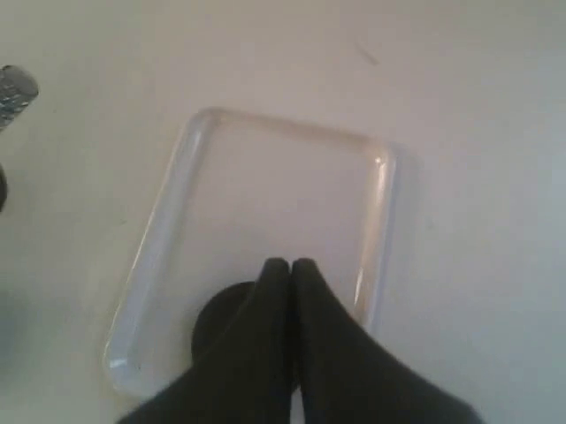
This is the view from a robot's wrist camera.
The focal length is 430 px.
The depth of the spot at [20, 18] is 49 cm.
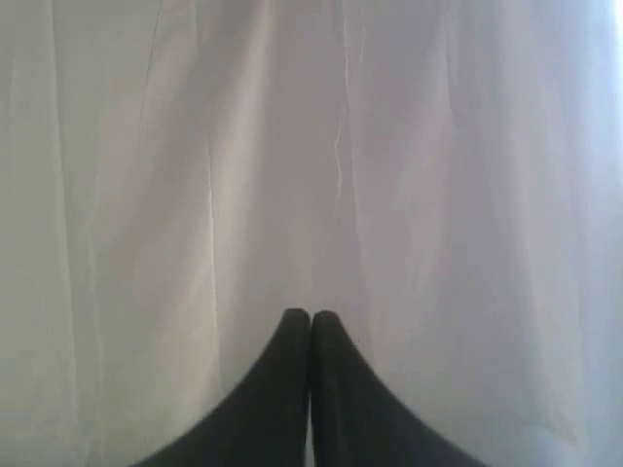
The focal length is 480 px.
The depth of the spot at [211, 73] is 46 cm.
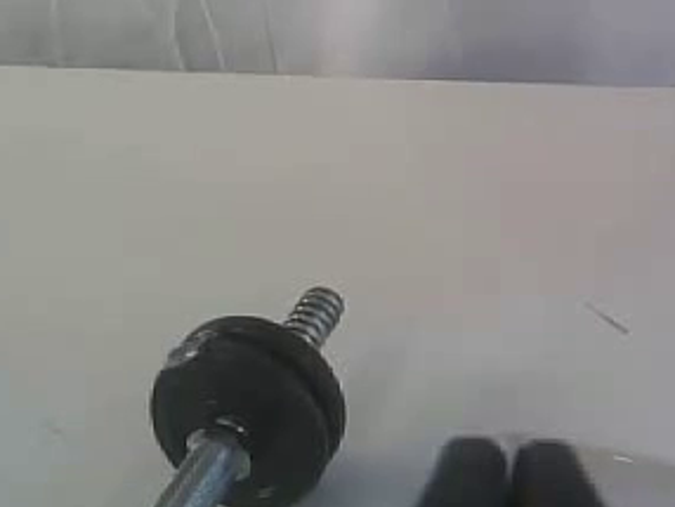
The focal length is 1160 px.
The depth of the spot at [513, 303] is 70 cm.
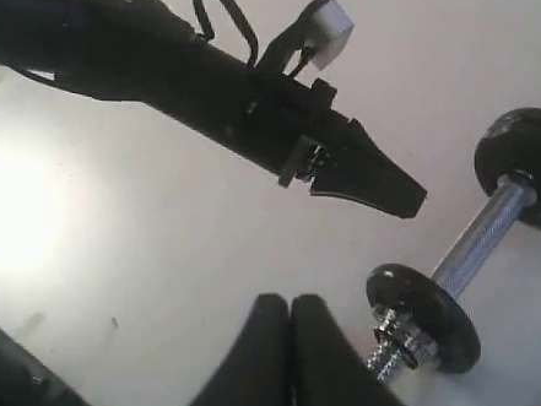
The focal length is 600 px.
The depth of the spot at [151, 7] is 40 cm.
